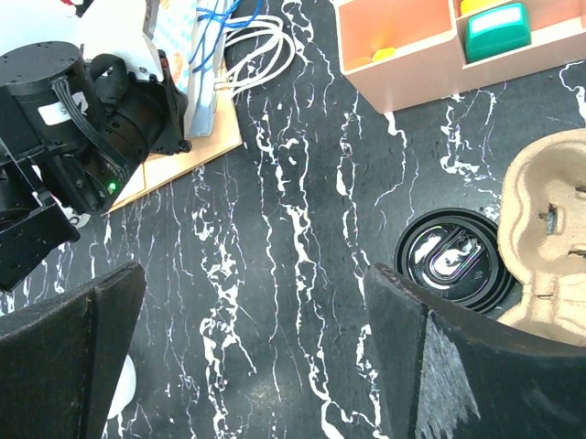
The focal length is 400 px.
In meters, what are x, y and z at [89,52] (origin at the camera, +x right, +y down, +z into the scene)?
(-0.163, -0.134, 0.308)

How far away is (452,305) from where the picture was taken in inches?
3.96

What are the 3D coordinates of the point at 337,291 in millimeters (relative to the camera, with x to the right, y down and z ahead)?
(42, 69, 384)

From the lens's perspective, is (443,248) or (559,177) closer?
(559,177)

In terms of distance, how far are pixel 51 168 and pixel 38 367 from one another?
227mm

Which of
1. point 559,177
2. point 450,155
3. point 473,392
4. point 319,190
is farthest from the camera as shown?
point 319,190

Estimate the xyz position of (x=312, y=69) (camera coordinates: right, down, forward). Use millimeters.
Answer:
(21, -163, 433)

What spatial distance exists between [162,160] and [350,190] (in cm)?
27.0

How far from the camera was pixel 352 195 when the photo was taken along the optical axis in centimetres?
39.0

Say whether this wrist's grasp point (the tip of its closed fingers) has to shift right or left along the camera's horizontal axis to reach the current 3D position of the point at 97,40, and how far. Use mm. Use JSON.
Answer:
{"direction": "left", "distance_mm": 137}

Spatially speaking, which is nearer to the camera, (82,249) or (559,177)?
(559,177)

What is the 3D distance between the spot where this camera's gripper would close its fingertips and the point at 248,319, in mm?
297

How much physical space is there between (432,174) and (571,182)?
0.102 m

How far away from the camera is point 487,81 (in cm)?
33.5

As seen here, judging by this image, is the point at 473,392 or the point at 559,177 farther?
the point at 559,177

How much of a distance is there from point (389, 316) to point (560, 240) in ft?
0.760

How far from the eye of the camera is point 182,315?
18.81 inches

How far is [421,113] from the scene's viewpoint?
1.206ft

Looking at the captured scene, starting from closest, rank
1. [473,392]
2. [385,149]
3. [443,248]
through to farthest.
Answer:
1. [473,392]
2. [443,248]
3. [385,149]

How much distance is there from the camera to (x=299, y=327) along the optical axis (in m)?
0.398

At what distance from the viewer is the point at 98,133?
0.268m

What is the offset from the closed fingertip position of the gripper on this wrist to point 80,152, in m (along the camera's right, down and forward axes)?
(-0.132, -0.066, 0.119)

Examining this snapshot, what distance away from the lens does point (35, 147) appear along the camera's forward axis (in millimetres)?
251

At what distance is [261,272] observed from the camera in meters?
0.430

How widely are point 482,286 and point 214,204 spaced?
30.2cm

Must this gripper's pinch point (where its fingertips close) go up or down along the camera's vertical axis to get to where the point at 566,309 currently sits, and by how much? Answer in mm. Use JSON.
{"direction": "down", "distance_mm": 35}

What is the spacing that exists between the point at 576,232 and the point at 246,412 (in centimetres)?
34.0
